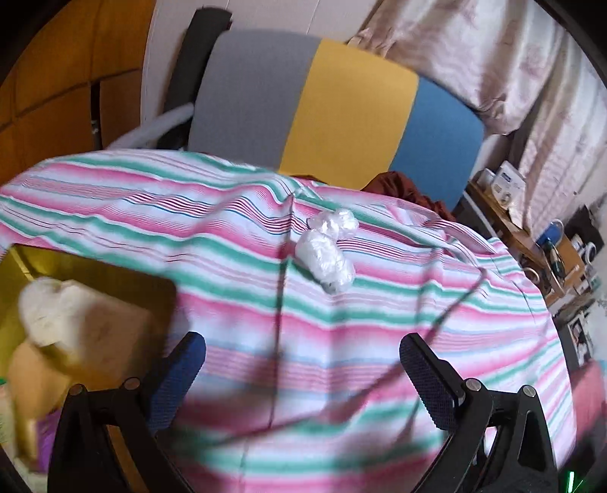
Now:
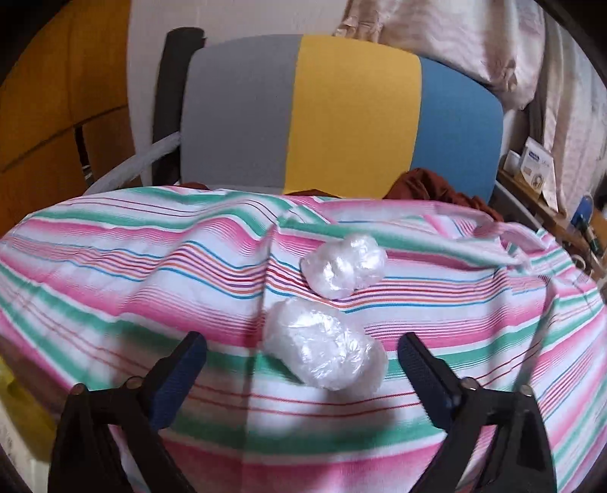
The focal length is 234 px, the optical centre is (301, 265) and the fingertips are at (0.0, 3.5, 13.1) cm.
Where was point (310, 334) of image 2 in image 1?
[322, 246]
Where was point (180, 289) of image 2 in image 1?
[238, 223]
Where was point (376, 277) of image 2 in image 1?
[351, 234]
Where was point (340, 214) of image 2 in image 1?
[329, 195]
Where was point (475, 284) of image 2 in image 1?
[416, 254]
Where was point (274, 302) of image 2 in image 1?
[295, 236]
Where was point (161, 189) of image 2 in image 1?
[202, 155]
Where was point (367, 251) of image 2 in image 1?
[348, 218]
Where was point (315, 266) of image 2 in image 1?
[317, 222]
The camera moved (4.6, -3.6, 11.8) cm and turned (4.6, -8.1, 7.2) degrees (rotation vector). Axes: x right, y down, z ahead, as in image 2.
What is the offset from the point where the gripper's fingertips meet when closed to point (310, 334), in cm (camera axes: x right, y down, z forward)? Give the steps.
In image 1: (322, 246)
Lens distortion: small
Without the rotation = (322, 246) rotated by (-4.6, 8.1, -7.2) degrees = (354, 260)
Shift in y = 260 − 334 = -74 px
Pixels from centre = 260 − 265 = -5 px
Depth = (focal length × move down − pixels from centre × move ahead) ÷ shift = (234 × (-3.6) − (-5) × 11.8) ÷ (-74) = (-842.4 − (-59)) ÷ (-74) = -783.4 ÷ (-74) = 10.6 cm
Right of the camera ≈ 0.4 cm
Down from the camera ≈ 3.3 cm
Offset = (right, down, depth) − fingertips = (0.4, 3.3, 10.6) − (0.0, 3.5, 13.1) = (0.4, -0.2, -2.5) cm
Would closing now pinch that exact spot? yes
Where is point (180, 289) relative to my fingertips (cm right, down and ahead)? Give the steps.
In image 1: (238, 223)
Lens distortion: too large to triangulate
Estimated depth ≈ 14.7 cm
Right of the camera ≈ -8.5 cm
Down from the camera ≈ 1.7 cm
Offset = (right, down, depth) − fingertips = (-8.5, 1.7, 14.7) − (0.0, 3.5, 13.1) = (-8.5, -1.8, 1.6) cm
Would closing now pinch that exact spot? no
